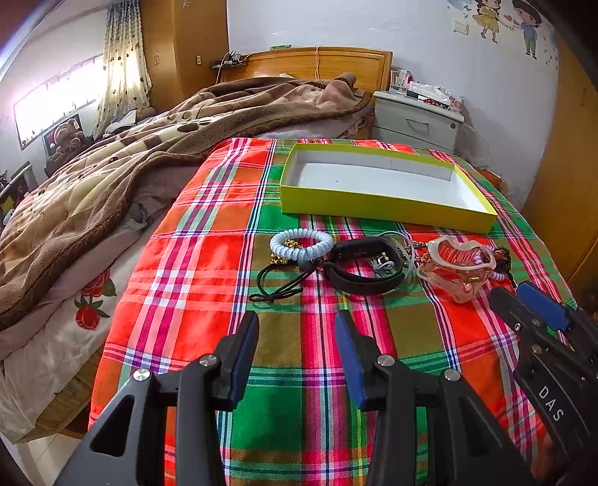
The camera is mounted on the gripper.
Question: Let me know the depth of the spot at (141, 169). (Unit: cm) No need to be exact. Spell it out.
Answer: Thirty-six centimetres.

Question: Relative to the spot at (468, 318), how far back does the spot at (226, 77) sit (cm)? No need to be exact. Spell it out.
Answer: One hundred thirty-six centimetres.

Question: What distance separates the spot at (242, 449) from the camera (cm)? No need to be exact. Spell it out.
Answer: Ten centimetres.

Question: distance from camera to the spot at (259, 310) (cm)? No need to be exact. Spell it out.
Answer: Seventeen centimetres.

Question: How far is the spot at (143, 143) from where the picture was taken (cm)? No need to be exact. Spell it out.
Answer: Sixty-three centimetres.

